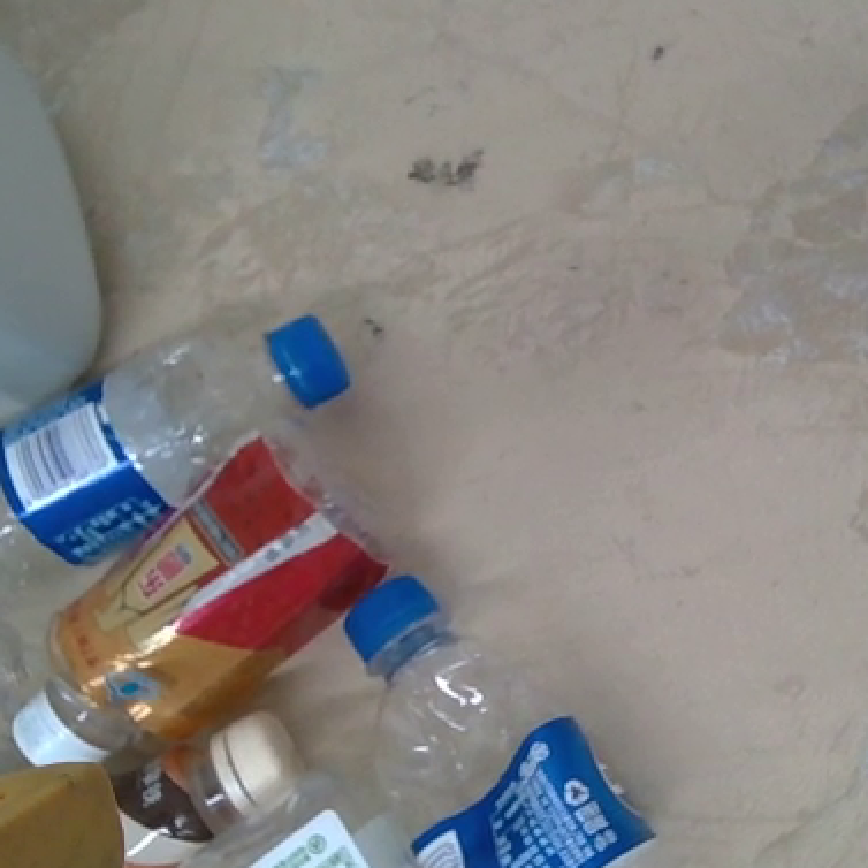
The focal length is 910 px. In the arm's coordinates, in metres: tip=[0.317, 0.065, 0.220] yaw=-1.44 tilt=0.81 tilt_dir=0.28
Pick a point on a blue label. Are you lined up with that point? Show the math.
Blue label: pixel (523, 836)
Spot straight below the gripper: (673, 801)
Offset right in the image ≈ -0.038 m
Offset up in the image ≈ -0.009 m
Image right, in the arm's axes = (cos(yaw), sin(yaw)) = (cos(-1.44), sin(-1.44)) = (0.130, -0.991)
Image up, in the arm's axes = (-sin(yaw), cos(yaw)) = (0.991, 0.130)
Move = offset right · image right + offset up · image up = -0.038 · (0.130, -0.991) + (-0.009) · (0.991, 0.130) = (-0.014, 0.036) m
New position = tip + move = (0.317, 0.065) + (-0.014, 0.036) = (0.303, 0.101) m
Length of the move = √((-0.014)² + 0.036²) = 0.039 m
Lined up (within 0.02 m)? 0.039 ≥ 0.02, so no
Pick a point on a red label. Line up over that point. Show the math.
Red label: pixel (210, 592)
Spot straight below the gripper: (673, 801)
Offset right in the image ≈ -0.132 m
Offset up in the image ≈ 0.058 m
Image right, in the arm's axes = (cos(yaw), sin(yaw)) = (cos(-1.44), sin(-1.44)) = (0.130, -0.991)
Image up, in the arm's axes = (-sin(yaw), cos(yaw)) = (0.991, 0.130)
Move = offset right · image right + offset up · image up = -0.132 · (0.130, -0.991) + 0.058 · (0.991, 0.130) = (0.040, 0.138) m
New position = tip + move = (0.317, 0.065) + (0.040, 0.138) = (0.357, 0.203) m
Length of the move = √(0.040² + 0.138²) = 0.144 m
Lined up before the move (within 0.02 m)? 0.144 ≥ 0.02, so no
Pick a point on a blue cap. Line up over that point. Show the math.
Blue cap: pixel (309, 362)
Spot straight below the gripper: (673, 801)
Offset right in the image ≈ -0.116 m
Offset up in the image ≈ 0.141 m
Image right, in the arm's axes = (cos(yaw), sin(yaw)) = (cos(-1.44), sin(-1.44)) = (0.130, -0.991)
Image up, in the arm's axes = (-sin(yaw), cos(yaw)) = (0.991, 0.130)
Move = offset right · image right + offset up · image up = -0.116 · (0.130, -0.991) + 0.141 · (0.991, 0.130) = (0.125, 0.133) m
New position = tip + move = (0.317, 0.065) + (0.125, 0.133) = (0.442, 0.198) m
Length of the move = √(0.125² + 0.133²) = 0.183 m
Lined up before the move (within 0.02 m)? 0.183 ≥ 0.02, so no
